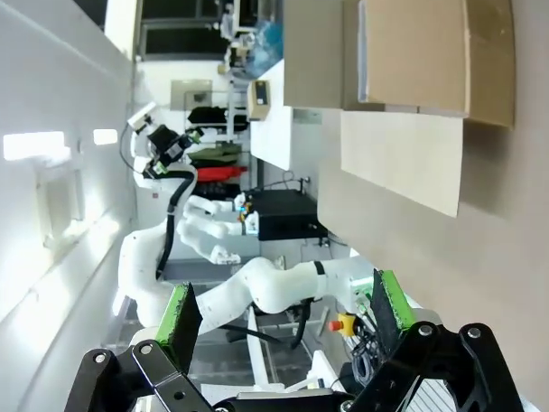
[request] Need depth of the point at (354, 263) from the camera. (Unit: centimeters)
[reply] 98.1 centimeters.
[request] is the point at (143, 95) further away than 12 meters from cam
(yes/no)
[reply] No.
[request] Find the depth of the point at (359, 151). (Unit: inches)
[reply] 23.5 inches.
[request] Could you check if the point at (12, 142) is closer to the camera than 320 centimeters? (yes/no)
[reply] Yes.
